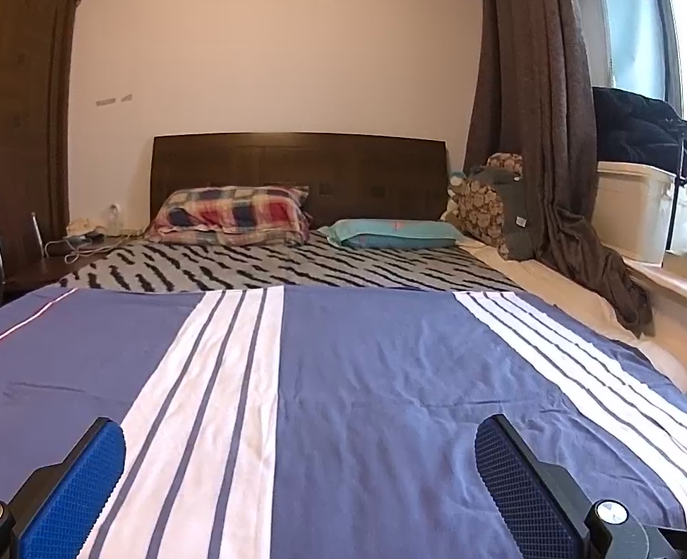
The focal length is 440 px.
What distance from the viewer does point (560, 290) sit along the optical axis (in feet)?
4.064

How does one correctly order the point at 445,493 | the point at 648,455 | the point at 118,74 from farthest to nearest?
1. the point at 118,74
2. the point at 648,455
3. the point at 445,493

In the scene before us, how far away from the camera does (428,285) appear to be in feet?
4.154

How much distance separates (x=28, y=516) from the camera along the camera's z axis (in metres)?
0.057

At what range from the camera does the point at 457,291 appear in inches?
47.42

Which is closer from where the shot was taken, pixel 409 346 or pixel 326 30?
pixel 409 346

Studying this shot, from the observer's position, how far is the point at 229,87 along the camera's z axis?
2.015 meters

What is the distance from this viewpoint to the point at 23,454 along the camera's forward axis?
375mm

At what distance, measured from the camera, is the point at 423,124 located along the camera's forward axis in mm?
2136

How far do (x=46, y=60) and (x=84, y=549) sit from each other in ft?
7.807

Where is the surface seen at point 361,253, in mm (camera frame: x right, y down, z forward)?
(71, -100, 1661)

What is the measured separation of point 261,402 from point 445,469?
0.261 meters

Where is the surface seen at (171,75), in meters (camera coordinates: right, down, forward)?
(-0.863, -1.082, 1.968)

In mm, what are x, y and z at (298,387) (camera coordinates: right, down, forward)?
(-64, 155, 609)

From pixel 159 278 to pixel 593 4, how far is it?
212.7 centimetres

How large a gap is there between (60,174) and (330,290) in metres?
1.835

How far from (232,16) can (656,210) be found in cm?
209.3

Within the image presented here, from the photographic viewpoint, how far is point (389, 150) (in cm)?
210.0

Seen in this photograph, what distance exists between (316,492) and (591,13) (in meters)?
2.109

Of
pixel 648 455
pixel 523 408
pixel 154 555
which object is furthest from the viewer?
pixel 523 408

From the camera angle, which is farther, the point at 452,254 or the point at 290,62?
the point at 290,62

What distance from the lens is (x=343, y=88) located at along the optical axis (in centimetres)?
206.8

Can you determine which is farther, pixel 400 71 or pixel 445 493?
pixel 400 71
